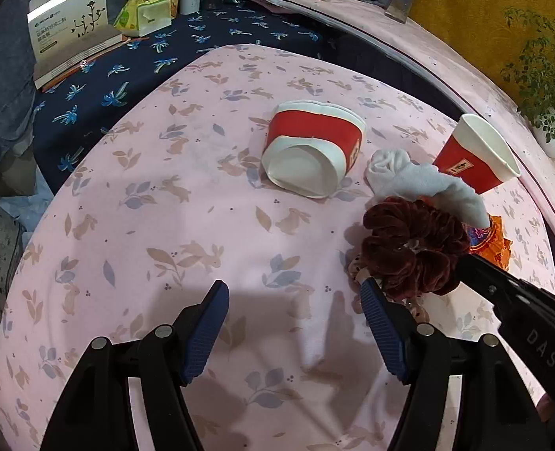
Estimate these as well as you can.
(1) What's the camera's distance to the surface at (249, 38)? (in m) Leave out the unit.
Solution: 0.380
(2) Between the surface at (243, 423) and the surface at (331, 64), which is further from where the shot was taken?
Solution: surface at (331, 64)
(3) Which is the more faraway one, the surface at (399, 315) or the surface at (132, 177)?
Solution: surface at (132, 177)
